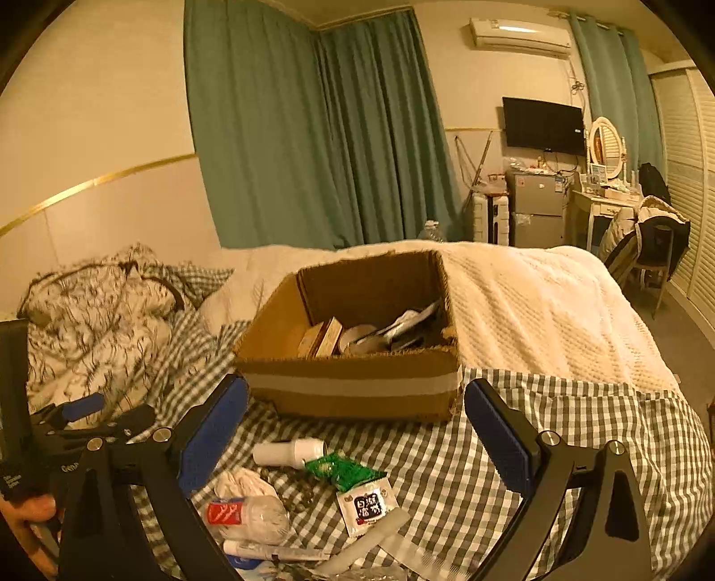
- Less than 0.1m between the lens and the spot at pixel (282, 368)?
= No.
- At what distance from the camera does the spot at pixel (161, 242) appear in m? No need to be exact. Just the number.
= 0.78
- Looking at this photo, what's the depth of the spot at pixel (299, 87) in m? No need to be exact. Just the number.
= 1.48
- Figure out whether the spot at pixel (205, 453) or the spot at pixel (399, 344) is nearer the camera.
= spot at pixel (205, 453)
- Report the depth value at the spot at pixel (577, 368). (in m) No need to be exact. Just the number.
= 0.31
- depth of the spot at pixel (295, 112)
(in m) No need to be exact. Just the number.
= 1.49
